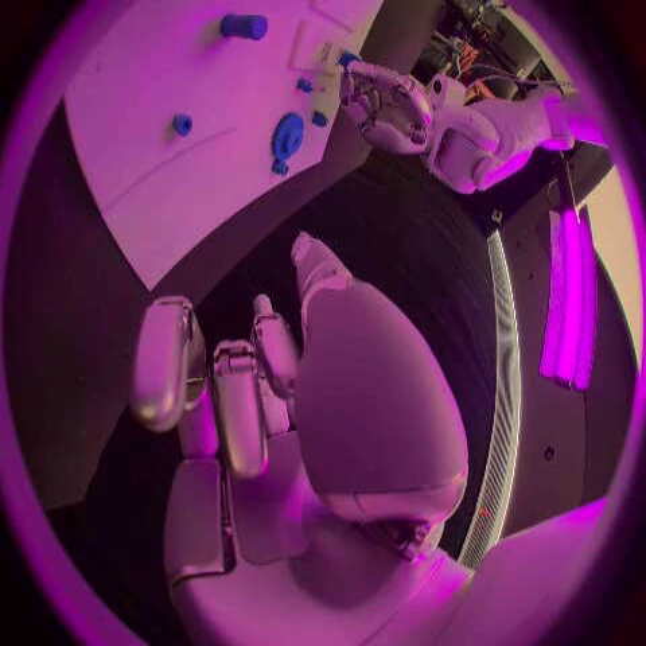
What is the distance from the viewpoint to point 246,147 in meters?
0.174

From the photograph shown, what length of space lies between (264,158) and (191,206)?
0.121m

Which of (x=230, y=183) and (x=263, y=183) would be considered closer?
(x=230, y=183)

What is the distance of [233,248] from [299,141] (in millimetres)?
187

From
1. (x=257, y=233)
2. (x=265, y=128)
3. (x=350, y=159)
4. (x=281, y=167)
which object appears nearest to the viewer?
(x=265, y=128)

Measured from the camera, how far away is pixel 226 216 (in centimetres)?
22.8

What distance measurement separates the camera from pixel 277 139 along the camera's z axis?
0.196 metres

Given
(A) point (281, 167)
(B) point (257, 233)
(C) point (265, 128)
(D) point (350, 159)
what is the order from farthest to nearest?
(D) point (350, 159) → (B) point (257, 233) → (A) point (281, 167) → (C) point (265, 128)

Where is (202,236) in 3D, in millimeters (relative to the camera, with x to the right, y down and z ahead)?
(-158, -94, 207)

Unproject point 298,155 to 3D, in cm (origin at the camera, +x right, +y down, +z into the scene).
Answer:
(-3.7, -24.5, 27.8)

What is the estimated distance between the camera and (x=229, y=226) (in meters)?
0.254

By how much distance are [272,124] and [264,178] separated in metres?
0.076

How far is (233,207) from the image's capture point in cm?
23.1

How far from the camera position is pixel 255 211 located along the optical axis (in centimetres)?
29.2

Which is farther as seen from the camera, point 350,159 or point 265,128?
point 350,159

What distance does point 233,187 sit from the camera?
0.667 feet

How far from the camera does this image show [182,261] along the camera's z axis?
200mm

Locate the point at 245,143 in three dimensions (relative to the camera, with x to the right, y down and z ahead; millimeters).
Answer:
(-88, -174, 168)

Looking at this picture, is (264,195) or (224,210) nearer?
(224,210)

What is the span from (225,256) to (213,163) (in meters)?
0.160

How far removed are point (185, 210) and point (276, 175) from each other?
0.170 metres

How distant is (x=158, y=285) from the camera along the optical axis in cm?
17.7

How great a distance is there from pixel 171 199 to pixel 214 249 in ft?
0.416
